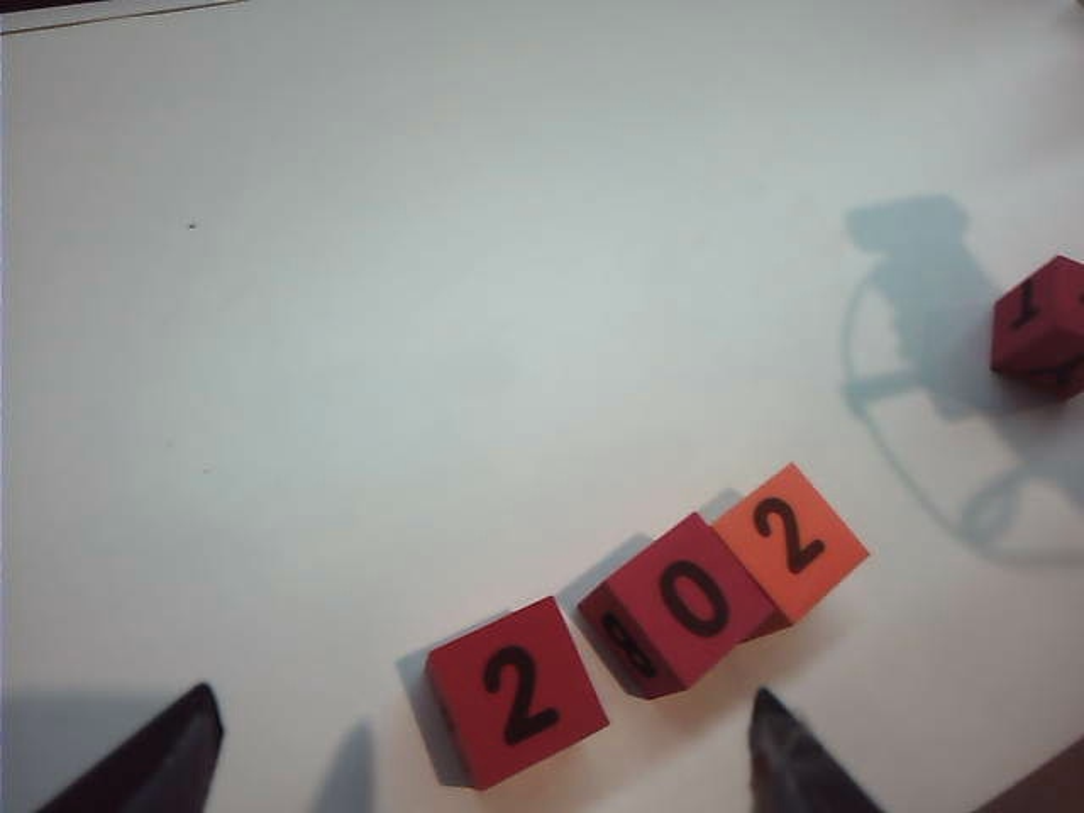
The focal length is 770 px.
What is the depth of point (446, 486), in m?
0.36
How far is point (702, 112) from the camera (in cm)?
49.3
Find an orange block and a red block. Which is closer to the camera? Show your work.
Orange block: pixel (785, 532), depth: about 31.7 cm
Red block: pixel (510, 681), depth: about 27.7 cm
Compare the depths: 27.7 < 31.7
Closer: red block
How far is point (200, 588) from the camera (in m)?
0.32
